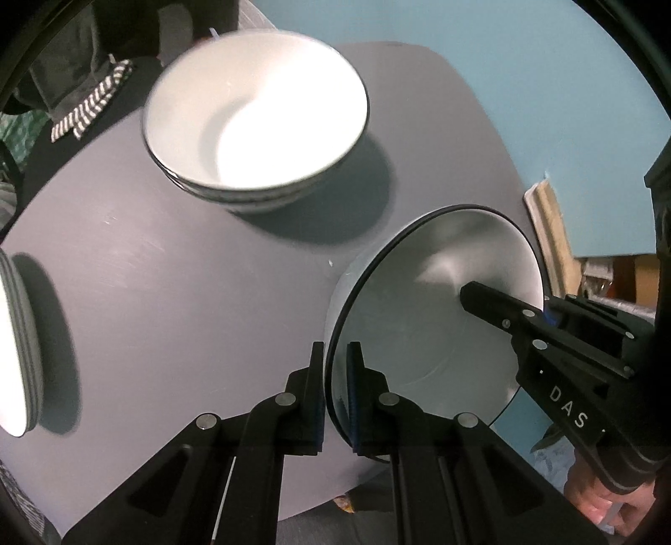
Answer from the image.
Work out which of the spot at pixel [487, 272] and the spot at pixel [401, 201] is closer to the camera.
spot at pixel [487, 272]
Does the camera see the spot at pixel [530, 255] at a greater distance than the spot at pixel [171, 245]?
No.
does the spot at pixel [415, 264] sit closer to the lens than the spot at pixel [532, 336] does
No.
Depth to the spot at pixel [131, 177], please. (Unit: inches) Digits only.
5.3
